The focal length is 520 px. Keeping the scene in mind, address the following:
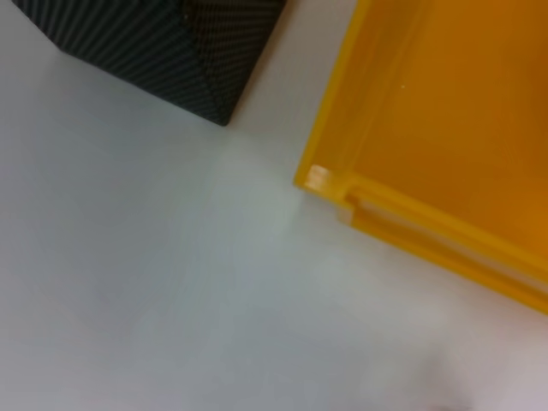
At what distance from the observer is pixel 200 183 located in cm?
19.1

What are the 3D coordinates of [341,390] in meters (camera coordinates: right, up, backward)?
(0.021, -0.064, -0.182)

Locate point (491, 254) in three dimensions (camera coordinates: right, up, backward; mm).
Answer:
(53, -12, -130)

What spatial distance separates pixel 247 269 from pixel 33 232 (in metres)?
0.08

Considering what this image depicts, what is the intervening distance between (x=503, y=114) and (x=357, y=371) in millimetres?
107

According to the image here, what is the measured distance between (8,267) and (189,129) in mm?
82

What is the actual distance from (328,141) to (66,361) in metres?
0.13

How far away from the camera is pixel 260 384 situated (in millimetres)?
183

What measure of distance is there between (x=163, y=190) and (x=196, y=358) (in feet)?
0.20

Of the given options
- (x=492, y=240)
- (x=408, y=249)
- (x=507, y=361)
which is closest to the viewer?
(x=492, y=240)

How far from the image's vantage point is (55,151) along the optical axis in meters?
0.19

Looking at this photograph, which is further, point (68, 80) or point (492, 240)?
point (68, 80)

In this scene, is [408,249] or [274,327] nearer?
[408,249]

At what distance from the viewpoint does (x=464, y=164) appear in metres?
0.19

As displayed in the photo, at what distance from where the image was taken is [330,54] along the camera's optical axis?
0.644ft

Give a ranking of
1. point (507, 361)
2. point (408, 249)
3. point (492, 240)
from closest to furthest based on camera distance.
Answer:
1. point (492, 240)
2. point (408, 249)
3. point (507, 361)

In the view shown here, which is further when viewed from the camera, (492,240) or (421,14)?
(421,14)

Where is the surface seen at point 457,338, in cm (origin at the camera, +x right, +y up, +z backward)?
(6.2, -4.6, -18.4)

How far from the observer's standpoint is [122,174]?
0.630ft

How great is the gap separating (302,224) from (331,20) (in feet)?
0.26

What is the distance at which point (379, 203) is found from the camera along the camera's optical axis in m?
0.13

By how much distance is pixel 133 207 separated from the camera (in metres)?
0.19

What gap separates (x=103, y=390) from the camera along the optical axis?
0.602 ft
